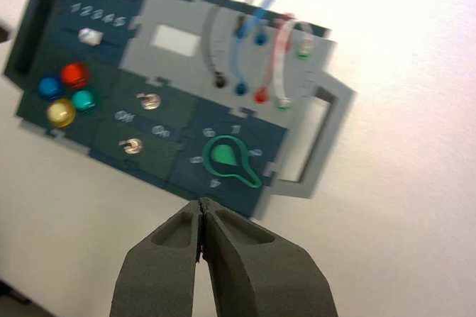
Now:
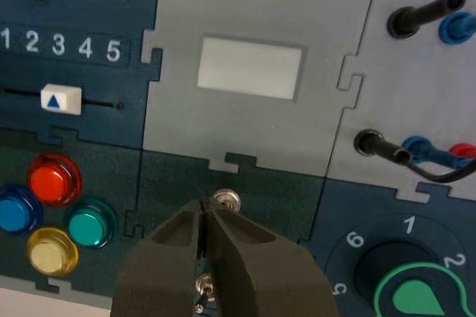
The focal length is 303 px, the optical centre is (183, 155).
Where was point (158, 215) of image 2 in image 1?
[118, 102]
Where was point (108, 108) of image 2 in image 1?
[110, 45]
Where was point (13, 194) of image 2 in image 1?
[52, 77]
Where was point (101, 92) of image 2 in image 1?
[109, 38]
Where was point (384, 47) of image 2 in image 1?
[232, 41]
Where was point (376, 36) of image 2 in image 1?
[230, 36]
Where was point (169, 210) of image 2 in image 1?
[124, 100]
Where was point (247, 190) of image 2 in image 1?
[163, 96]
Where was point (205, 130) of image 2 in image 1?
[150, 64]
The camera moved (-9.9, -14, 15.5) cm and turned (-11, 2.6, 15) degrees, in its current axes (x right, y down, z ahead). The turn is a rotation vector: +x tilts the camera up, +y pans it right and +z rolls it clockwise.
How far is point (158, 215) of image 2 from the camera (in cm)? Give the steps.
In image 1: (118, 102)
Lens distortion: small
Without the rotation = (118, 102) rotated by (11, -2.6, -15) degrees = (80, 61)
Shift in y = 61 - 215 = -154 px
Pixels from centre = 61 - 155 = -94 px
Depth = (focal length * move down - pixels from centre * move ahead) / shift = (303 * (-14) - (-94) * 15.5) / (-154) = (-4242 - (-1457)) / (-154) = -2785 / (-154) = 18.1 cm
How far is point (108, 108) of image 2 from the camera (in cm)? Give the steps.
In image 1: (110, 45)
Lens distortion: small
Without the rotation = (110, 45) rotated by (11, -2.6, -15) degrees = (51, 0)
Shift in y = 0 - 108 = -108 px
Pixels from centre = 0 - 155 = -155 px
Depth = (focal length * move down - pixels from centre * move ahead) / shift = (303 * (-14) - (-155) * 15.5) / (-108) = (-4242 - (-2402.5)) / (-108) = -1839.5 / (-108) = 17.0 cm
